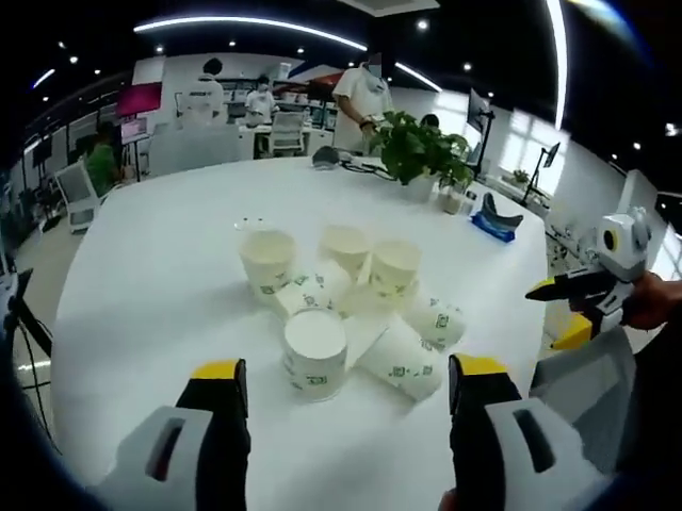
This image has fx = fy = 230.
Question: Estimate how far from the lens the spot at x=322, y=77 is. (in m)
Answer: approximately 4.483 m

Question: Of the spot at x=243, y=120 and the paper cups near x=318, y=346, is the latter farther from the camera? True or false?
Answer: false

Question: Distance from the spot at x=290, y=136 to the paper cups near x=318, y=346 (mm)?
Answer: approximately 3176 mm

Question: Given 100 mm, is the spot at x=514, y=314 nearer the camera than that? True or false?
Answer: false

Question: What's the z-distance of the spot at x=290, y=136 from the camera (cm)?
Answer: approximately 273.8 cm

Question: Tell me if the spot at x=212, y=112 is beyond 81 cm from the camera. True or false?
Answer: true

